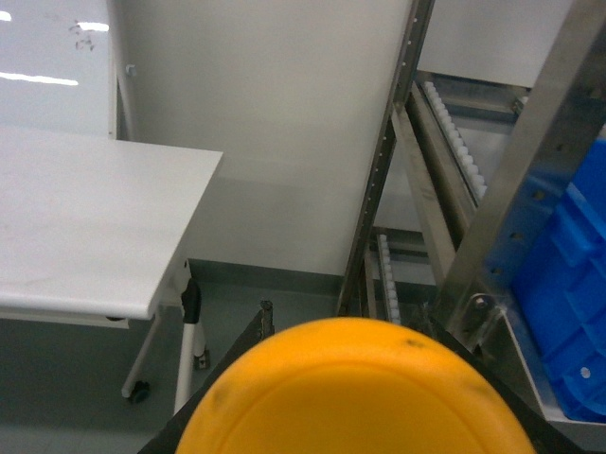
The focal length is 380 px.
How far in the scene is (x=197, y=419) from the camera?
0.06 metres

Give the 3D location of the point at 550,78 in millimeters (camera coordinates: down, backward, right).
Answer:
(-143, -335, 214)

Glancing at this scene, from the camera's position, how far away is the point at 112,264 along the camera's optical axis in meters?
0.53

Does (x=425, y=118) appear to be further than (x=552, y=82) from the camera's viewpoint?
Yes

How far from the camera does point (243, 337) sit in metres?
0.12

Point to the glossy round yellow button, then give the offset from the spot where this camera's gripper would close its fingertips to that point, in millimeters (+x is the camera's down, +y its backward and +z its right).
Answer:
(354, 388), offset (5, 32, -1)

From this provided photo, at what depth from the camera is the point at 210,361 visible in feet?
4.08

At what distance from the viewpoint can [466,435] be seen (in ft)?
0.22

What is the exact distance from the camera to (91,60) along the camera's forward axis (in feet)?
2.67

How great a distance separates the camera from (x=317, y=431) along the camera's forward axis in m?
0.07

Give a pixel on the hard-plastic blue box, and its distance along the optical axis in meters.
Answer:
(568, 292), 0.397 meters

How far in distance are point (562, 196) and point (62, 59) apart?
38.01 inches

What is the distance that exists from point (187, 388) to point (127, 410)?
1.189 feet

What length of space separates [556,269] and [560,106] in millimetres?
185

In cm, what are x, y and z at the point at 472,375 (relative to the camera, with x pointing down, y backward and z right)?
(2.7, -7.5, 3.2)

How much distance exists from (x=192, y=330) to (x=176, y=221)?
358 millimetres

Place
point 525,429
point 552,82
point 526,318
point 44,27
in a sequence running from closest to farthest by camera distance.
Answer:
point 525,429, point 552,82, point 526,318, point 44,27

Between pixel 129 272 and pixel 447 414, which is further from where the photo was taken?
pixel 129 272

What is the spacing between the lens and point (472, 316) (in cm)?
47.4

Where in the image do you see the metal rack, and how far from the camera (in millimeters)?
[446,161], 727 millimeters
